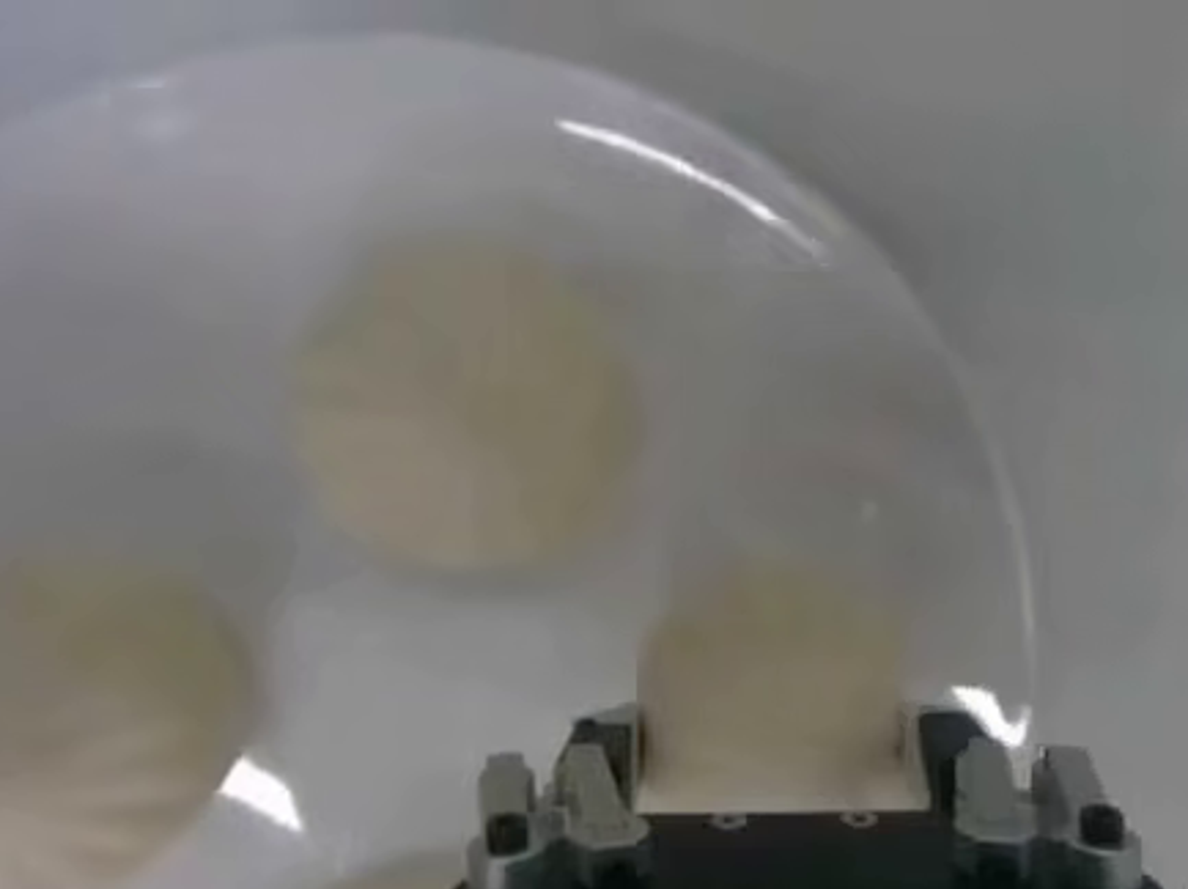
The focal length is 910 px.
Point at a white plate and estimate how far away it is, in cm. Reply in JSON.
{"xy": [105, 267], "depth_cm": 20.1}
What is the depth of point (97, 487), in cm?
20.7
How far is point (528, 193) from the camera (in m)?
0.219
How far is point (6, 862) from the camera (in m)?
0.207
